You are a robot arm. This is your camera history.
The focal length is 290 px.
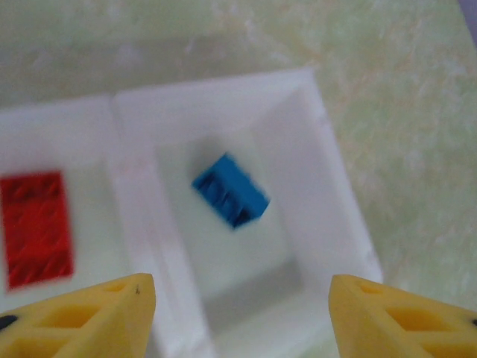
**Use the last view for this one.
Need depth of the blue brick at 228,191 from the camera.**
Looks like 20 centimeters.

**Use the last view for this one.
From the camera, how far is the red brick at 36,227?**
16 centimeters, roughly.

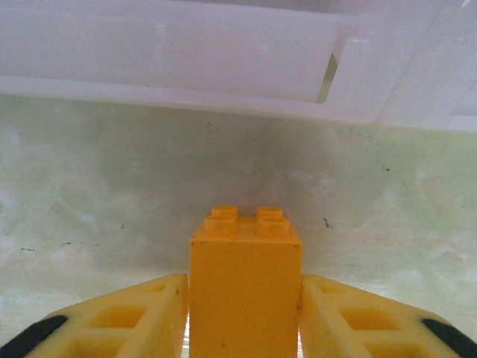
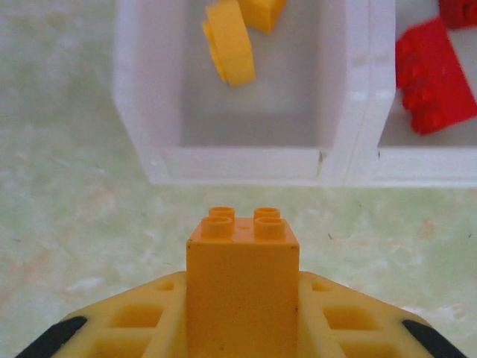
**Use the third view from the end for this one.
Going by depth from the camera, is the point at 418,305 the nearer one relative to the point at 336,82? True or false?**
True.

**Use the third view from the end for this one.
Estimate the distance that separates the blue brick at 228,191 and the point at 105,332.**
They're about 15 centimeters apart.

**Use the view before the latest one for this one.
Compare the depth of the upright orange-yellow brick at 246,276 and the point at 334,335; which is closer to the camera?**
It looks like the point at 334,335 is nearer.

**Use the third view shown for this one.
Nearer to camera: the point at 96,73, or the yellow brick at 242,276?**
The closer one is the yellow brick at 242,276.

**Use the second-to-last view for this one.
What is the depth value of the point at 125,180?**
Somewhere near 11 centimeters.

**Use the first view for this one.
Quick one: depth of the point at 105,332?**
Maybe 6 centimeters.

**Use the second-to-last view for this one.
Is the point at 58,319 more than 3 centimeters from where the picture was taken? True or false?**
True.

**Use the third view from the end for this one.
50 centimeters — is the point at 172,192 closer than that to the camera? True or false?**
True.

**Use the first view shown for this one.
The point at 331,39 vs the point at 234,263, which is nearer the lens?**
The point at 234,263 is closest.

